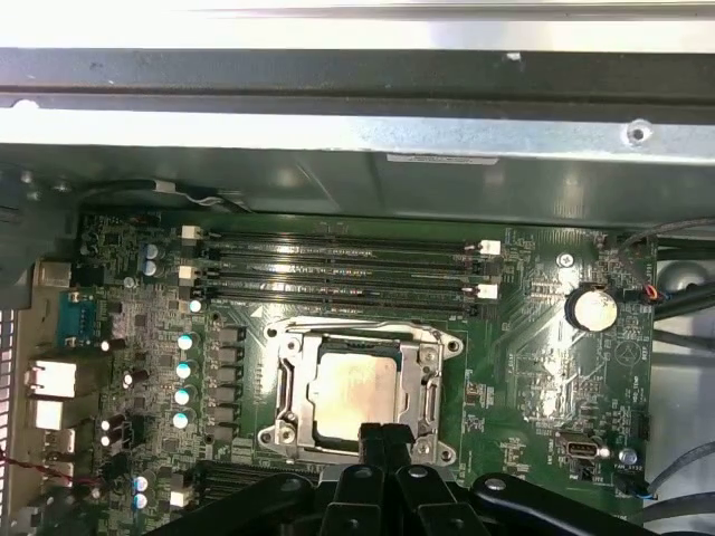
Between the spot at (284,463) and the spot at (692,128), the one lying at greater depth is the spot at (284,463).
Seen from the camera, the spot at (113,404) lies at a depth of 24cm.
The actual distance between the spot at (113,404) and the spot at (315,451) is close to 12cm.
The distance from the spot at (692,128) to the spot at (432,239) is 15cm.
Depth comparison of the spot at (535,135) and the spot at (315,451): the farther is the spot at (315,451).
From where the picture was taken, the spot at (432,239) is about 23cm away.
